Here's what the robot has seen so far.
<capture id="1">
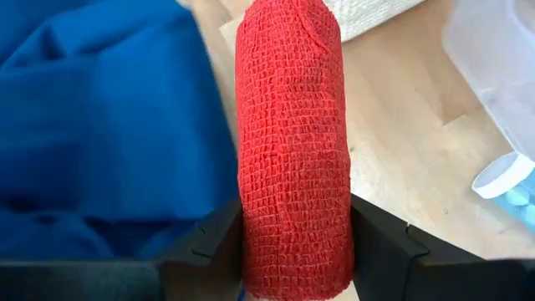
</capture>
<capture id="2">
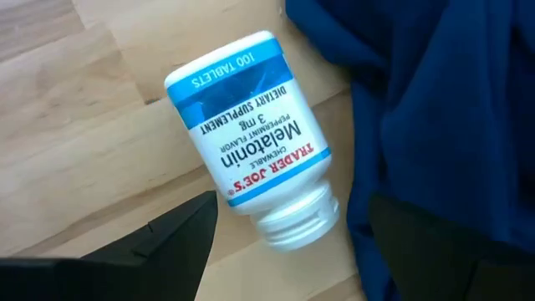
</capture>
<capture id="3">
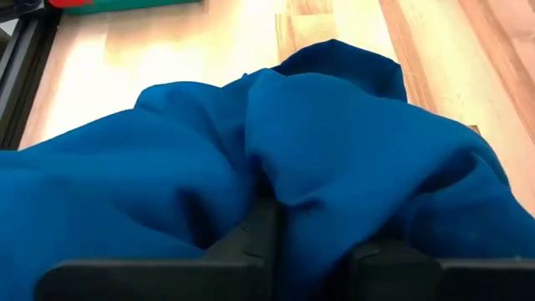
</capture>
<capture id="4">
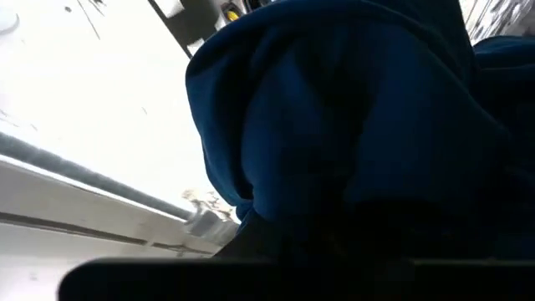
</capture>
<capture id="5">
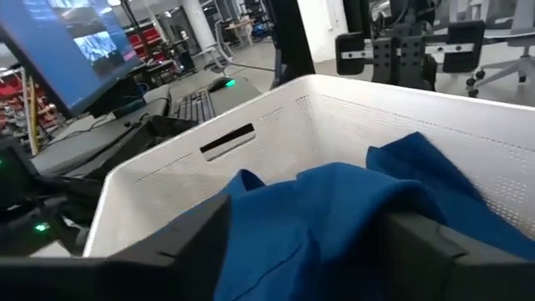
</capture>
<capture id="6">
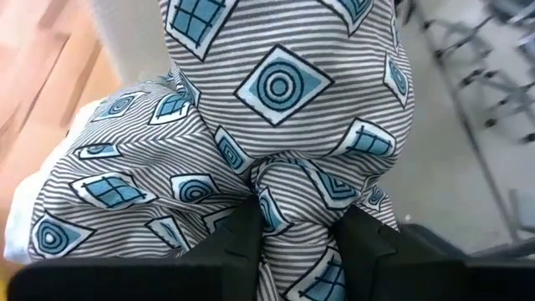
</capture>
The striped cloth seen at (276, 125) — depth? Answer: 0.078 m
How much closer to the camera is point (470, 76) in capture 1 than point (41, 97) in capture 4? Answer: 0.841 m
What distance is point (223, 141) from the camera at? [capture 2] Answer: 0.102 m
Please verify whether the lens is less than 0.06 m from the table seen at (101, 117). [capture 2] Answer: no
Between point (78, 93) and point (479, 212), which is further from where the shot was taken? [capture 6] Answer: point (479, 212)
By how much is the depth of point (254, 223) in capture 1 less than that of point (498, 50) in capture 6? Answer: 2.318 m
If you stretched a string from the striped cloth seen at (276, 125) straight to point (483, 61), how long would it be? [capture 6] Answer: 2.973 m
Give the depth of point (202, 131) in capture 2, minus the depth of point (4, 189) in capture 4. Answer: -1.114 m
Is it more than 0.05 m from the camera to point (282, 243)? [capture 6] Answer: yes
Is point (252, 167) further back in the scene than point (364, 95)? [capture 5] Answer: yes
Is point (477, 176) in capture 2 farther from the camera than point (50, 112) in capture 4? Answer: no
